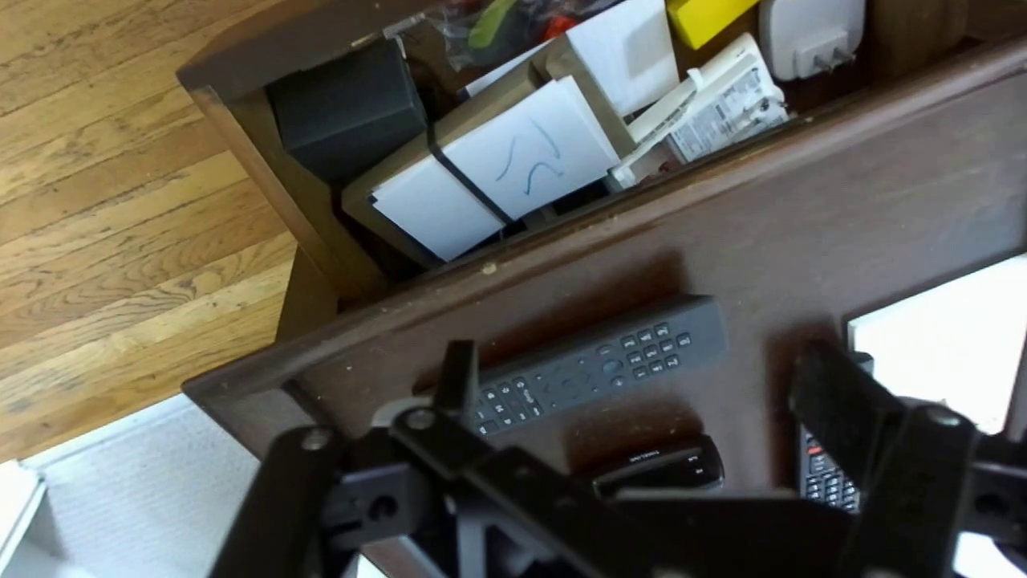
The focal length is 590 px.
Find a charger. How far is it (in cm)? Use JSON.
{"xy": [810, 36], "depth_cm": 34.9}
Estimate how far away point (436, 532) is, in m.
0.114
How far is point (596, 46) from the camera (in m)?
0.341
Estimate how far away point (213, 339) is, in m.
1.094
